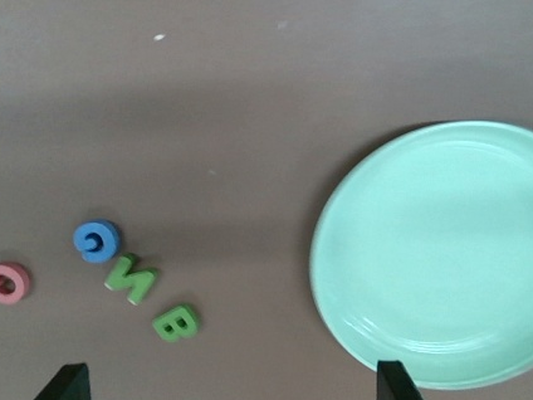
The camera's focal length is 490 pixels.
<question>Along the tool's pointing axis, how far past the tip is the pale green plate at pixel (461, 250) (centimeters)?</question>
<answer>18.5</answer>
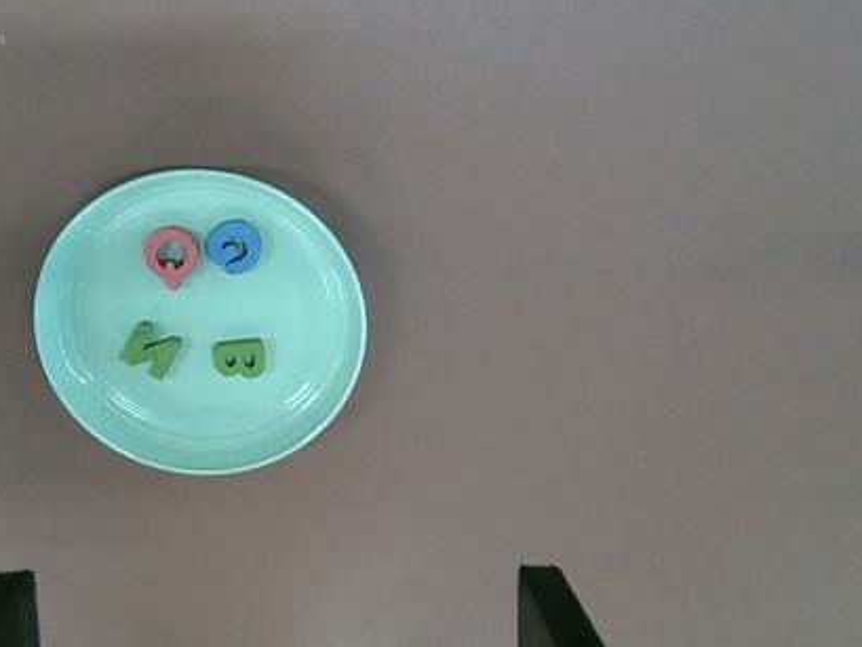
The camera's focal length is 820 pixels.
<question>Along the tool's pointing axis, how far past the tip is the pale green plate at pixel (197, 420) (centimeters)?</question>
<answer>36.0</answer>
